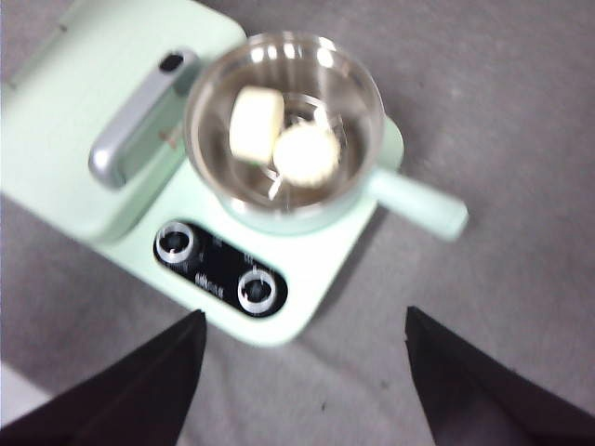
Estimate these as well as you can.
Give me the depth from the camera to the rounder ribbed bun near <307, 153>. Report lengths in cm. 33.2 centimetres.
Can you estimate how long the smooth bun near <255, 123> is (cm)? 6.1 centimetres.
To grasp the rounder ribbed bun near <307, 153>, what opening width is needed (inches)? 2.1 inches.
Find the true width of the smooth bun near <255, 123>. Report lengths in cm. 4.1 centimetres.
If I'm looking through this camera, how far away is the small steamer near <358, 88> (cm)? 31.4 centimetres.
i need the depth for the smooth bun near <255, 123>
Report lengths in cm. 33.7 centimetres.
